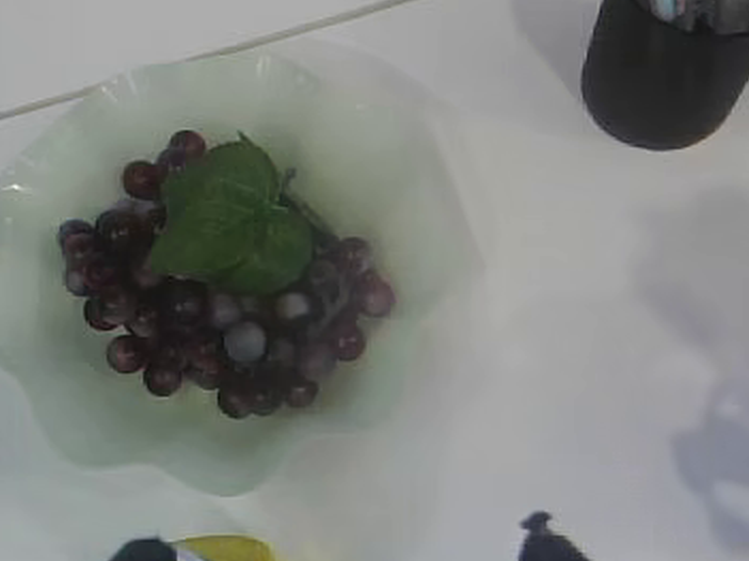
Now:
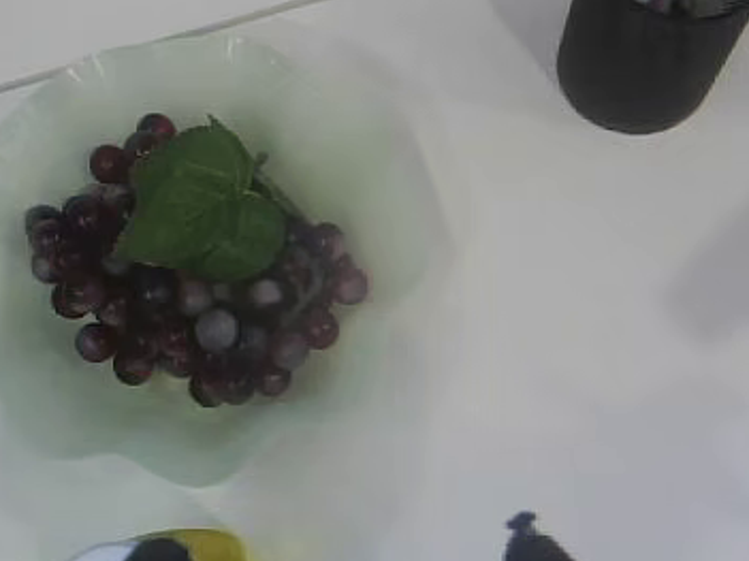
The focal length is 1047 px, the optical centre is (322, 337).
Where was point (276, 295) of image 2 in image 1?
[303, 308]
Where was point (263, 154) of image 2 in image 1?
[291, 170]
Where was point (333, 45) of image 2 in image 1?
[360, 63]
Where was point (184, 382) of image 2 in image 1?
[212, 394]
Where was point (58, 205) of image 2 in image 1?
[91, 220]
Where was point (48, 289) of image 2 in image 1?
[80, 301]
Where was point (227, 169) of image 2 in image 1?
[256, 184]
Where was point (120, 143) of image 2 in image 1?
[152, 159]
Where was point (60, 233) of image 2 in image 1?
[93, 247]
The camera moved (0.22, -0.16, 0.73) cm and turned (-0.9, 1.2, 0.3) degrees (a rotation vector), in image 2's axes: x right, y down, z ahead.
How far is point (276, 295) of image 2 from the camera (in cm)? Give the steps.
Match in image 1: (303, 308)
Lens distortion: small
Corrected for the turn = (303, 308) rotated by (0.9, -1.2, -0.3) degrees = (281, 292)
Disparity in x = 281 − 276 = 5 px, too small to triangulate
Depth ≈ 48.4 cm
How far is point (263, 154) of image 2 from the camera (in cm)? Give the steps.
Match in image 1: (291, 170)
Lens distortion: small
Corrected for the turn = (291, 170) rotated by (0.9, -1.2, -0.3) degrees = (268, 153)
Disparity in x = 268 − 263 = 5 px, too small to triangulate
Depth ≈ 50.0 cm
